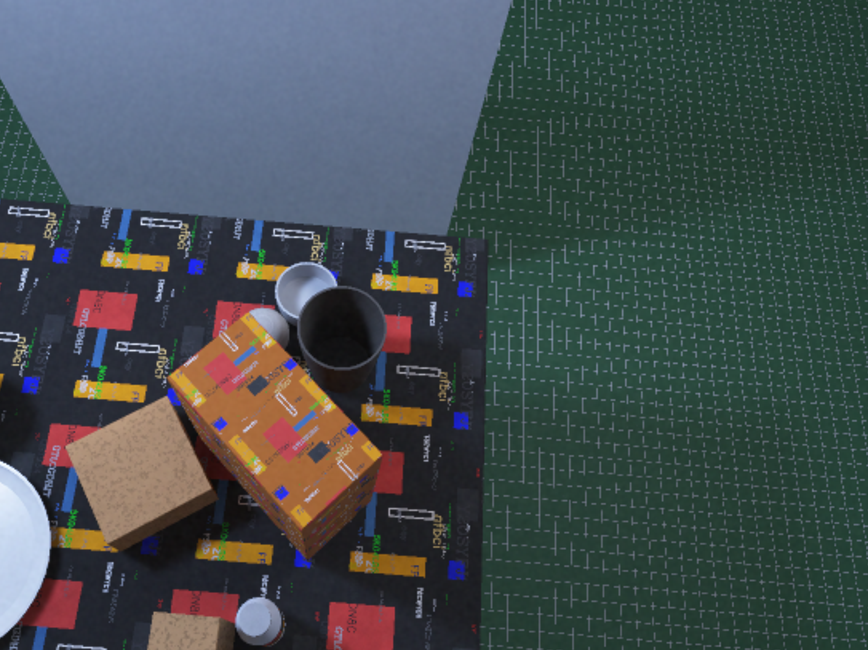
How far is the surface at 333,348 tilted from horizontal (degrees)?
approximately 1 degree
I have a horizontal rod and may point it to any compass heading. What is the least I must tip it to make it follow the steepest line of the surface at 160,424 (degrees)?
approximately 0 degrees
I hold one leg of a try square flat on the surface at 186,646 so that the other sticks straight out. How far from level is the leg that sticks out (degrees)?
approximately 90 degrees
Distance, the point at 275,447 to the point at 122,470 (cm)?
approximately 25 centimetres
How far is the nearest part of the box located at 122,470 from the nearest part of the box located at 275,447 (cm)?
approximately 1 centimetre
